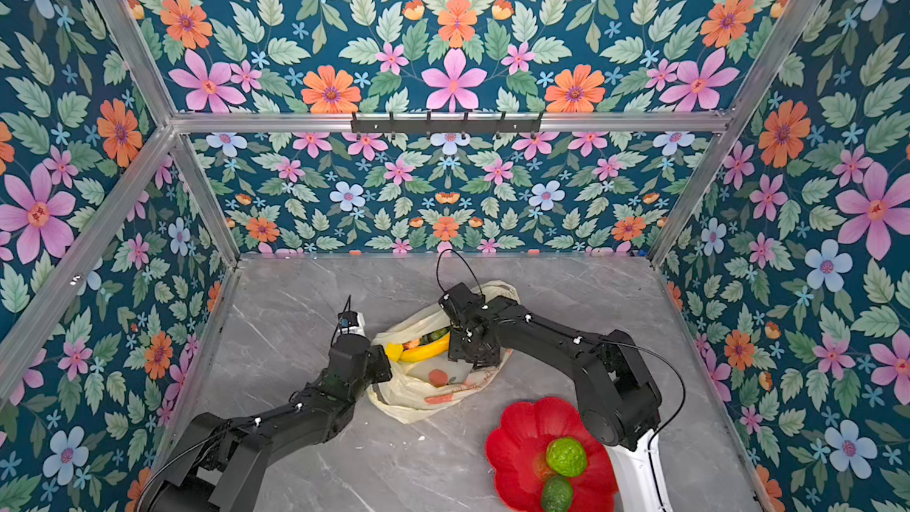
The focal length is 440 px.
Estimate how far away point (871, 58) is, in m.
0.67
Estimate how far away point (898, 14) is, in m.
0.64
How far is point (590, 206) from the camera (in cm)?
114.5
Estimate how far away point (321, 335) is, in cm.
107.0
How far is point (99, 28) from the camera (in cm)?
77.5
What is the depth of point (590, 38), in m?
0.84
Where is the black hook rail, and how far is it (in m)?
(504, 124), 0.936 m
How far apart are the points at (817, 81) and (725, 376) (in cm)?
59.9
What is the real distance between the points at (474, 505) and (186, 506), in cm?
53.8
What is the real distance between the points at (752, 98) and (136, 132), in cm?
123.1
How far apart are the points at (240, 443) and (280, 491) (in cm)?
44.8
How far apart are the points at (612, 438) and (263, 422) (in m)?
0.44
